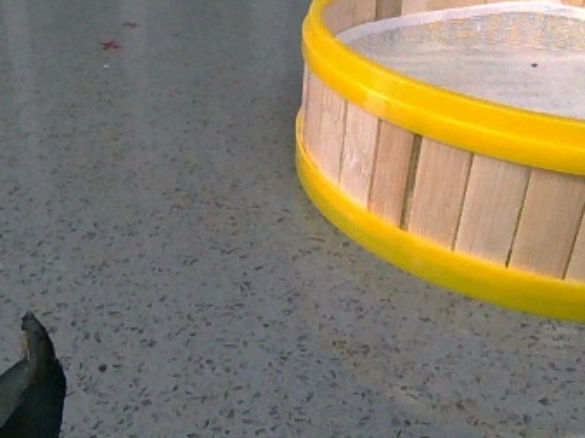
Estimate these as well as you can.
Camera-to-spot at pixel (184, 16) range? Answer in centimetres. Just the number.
52.0
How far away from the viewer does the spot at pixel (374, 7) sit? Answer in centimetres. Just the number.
35.3
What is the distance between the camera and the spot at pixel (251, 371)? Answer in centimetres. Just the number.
19.7
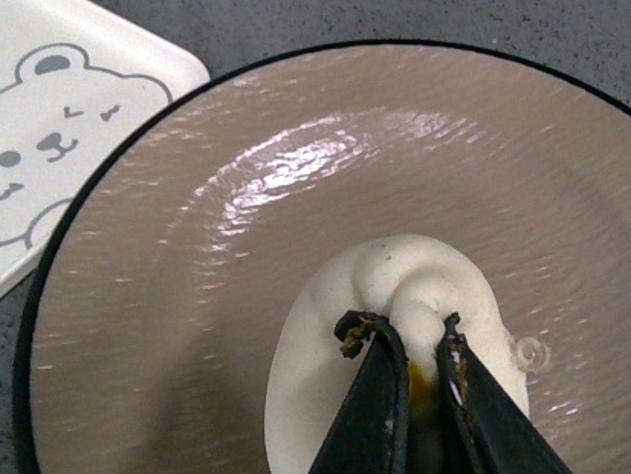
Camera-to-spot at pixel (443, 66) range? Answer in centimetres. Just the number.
23.1
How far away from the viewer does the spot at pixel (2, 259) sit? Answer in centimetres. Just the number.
24.6
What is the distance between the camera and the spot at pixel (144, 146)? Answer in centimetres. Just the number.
21.2
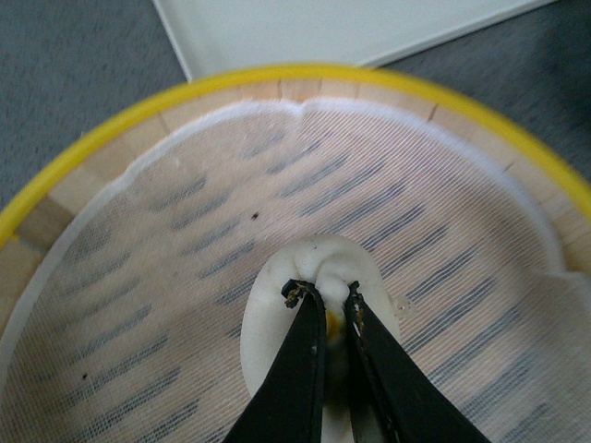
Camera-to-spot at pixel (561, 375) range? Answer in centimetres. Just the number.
12.3
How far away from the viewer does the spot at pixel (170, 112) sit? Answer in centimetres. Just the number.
14.9
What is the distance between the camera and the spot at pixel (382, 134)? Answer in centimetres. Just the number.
16.3
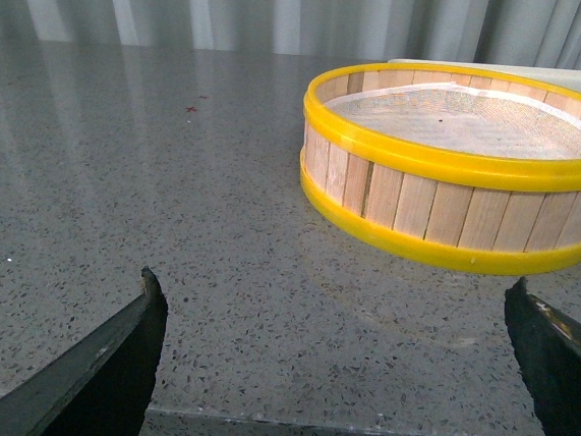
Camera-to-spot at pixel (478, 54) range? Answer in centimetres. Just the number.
73.2
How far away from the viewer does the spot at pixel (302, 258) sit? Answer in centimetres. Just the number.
22.9
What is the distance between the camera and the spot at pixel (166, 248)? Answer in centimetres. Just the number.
23.2
